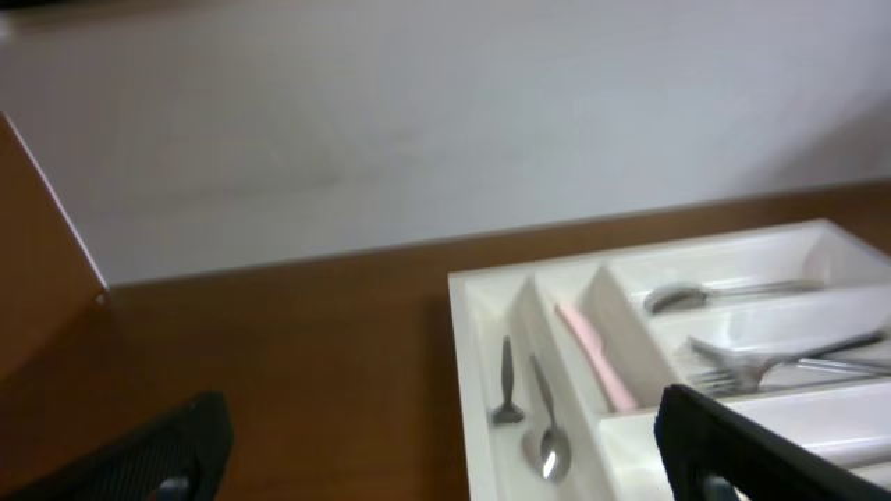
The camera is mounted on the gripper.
Are my fingertips within 0.3 m of the pink utensil?
=> nope
in gripper frame, up/down to the white plastic cutlery tray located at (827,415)?
=> down by 0.178 m
Report the horizontal and vertical correction that brings the gripper in line with the slim plain silver spoon located at (554,440).
=> right by 0.084 m, then down by 0.215 m
Based on this wrist cam shot, is the white plastic cutlery tray left of where the TCP is now?
=> nope
How far must you still advance to be level with the white plastic cutlery tray?
=> ~0.170 m
